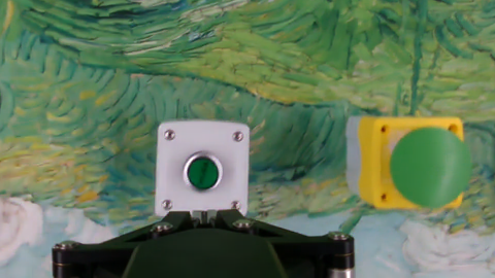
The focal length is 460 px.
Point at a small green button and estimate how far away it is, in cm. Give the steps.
Position in the image: (203, 169)
Edge pixels: (195, 158), (210, 188)
Span in pixels = √((210 − 195)² + (188 − 158)²) = 34 px
Actual span ≈ 2.3 cm
Depth = focal length × actual span ÷ span in pixels = 460 × 2.3 ÷ 34 = 31.1 cm
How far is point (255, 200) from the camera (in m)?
0.416
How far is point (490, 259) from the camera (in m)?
0.421
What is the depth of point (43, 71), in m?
0.409
